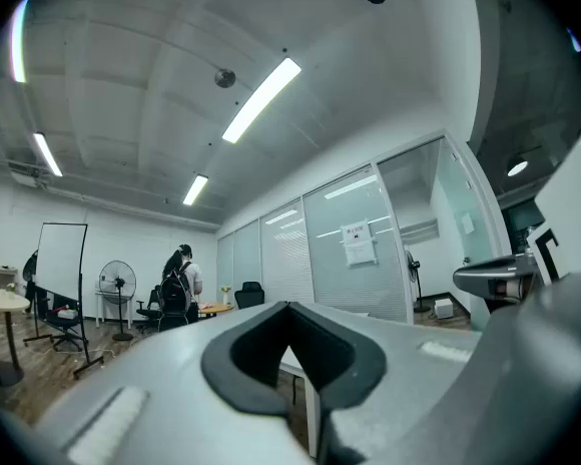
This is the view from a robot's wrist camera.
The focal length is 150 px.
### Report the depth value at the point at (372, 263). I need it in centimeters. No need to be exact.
145 cm

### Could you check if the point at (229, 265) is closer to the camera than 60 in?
No

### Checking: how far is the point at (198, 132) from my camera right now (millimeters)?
2095 mm

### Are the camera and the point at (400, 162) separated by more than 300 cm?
No

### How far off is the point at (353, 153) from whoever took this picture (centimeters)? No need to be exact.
172 cm

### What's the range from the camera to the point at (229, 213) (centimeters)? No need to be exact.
373 cm

